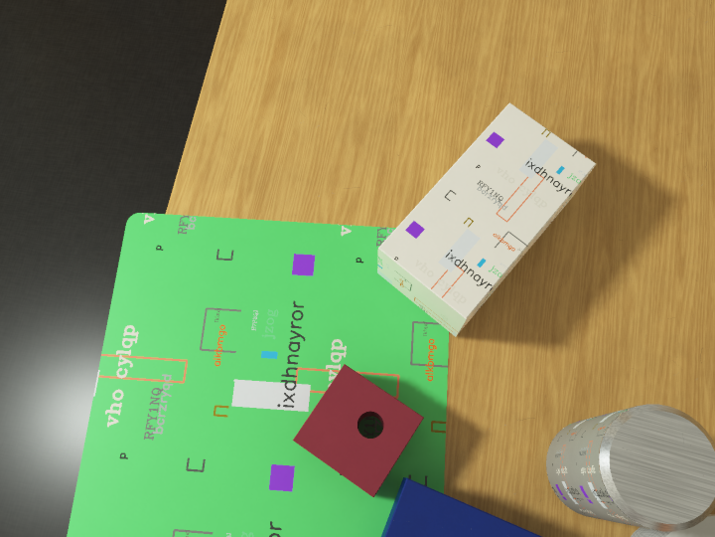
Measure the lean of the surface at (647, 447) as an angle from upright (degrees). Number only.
90

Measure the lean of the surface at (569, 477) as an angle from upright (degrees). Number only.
0

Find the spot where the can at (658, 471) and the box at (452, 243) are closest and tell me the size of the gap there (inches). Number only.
3.9

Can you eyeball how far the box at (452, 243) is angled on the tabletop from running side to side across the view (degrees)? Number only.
49

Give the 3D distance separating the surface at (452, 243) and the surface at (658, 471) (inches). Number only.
7.5

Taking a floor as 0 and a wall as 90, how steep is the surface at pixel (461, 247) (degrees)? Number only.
0

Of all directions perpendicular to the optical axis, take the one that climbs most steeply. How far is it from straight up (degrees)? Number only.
73

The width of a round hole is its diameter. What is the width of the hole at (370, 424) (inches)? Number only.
0.7

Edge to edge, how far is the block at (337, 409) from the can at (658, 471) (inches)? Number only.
3.6

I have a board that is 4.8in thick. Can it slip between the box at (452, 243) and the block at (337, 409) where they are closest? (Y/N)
N

